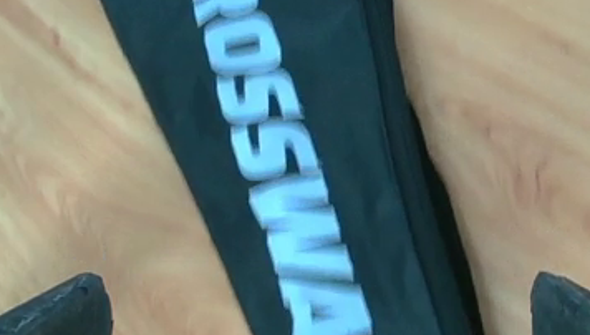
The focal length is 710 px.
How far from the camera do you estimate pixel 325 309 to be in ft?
1.288

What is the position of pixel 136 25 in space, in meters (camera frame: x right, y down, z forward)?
(-0.120, -0.107, 0.553)

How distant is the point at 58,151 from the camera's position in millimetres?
562

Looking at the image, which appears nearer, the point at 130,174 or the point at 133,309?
the point at 133,309

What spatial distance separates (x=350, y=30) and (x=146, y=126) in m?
0.175

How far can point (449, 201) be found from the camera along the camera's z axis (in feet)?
1.376

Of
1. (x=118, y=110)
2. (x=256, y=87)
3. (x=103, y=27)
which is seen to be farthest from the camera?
(x=103, y=27)

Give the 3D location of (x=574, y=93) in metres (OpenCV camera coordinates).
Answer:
(0.166, -0.044, 0.418)

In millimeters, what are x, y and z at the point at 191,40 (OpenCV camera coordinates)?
(-72, -88, 508)

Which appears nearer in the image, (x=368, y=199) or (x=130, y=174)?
(x=368, y=199)

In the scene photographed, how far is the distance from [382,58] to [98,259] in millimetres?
244

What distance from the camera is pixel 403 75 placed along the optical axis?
46.7 cm

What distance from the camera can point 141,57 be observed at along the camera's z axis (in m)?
0.537

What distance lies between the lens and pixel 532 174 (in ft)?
1.348

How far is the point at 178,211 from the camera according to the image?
498 mm

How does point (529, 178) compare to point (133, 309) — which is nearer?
point (529, 178)

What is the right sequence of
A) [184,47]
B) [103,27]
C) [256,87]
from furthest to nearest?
[103,27], [184,47], [256,87]

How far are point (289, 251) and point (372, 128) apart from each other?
3.48 inches

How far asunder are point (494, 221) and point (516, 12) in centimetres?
13.9

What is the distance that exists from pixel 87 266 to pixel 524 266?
0.991ft

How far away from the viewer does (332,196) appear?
1.372 ft

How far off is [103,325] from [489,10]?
0.379 meters

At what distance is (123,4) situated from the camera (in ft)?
1.873
